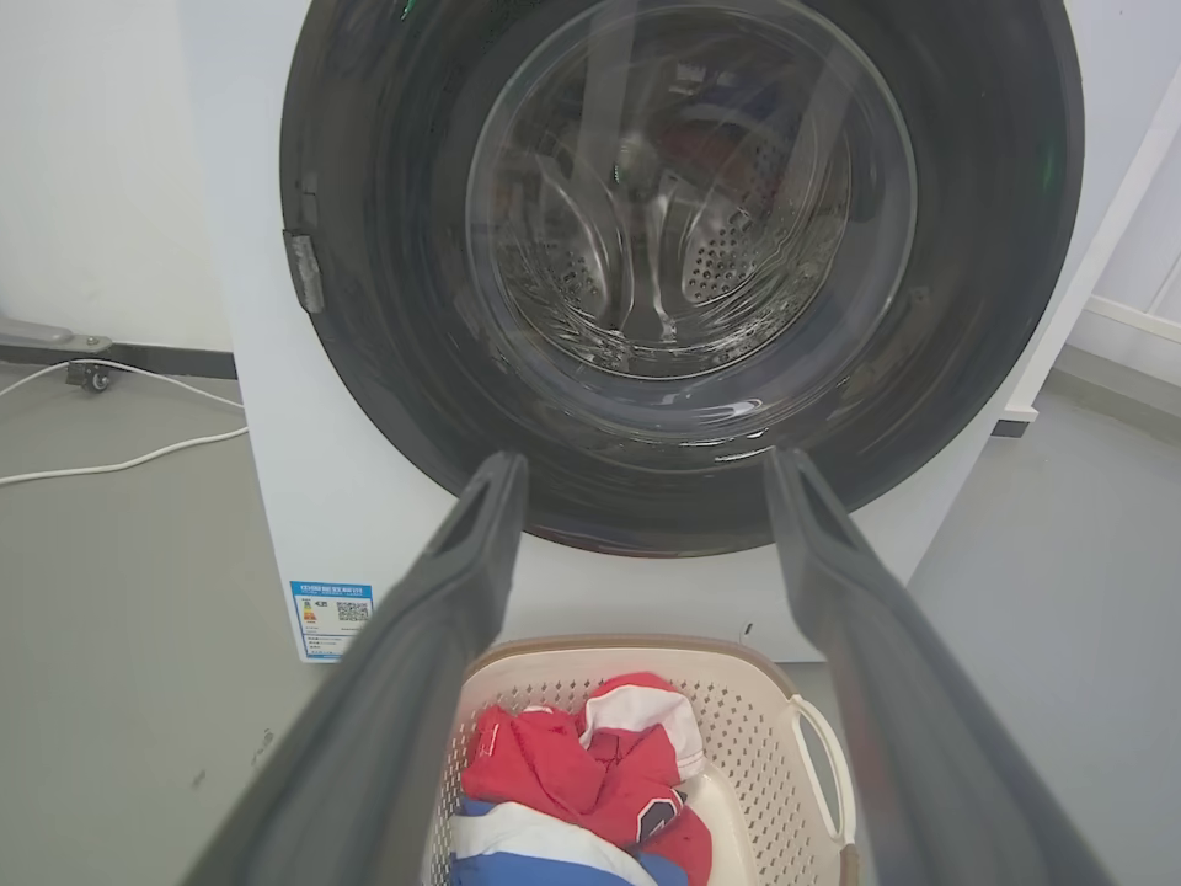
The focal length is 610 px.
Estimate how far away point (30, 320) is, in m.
0.92
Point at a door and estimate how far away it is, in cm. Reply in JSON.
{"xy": [381, 183], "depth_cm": 34.6}
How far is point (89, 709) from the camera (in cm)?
54.2
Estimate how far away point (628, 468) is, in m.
0.47
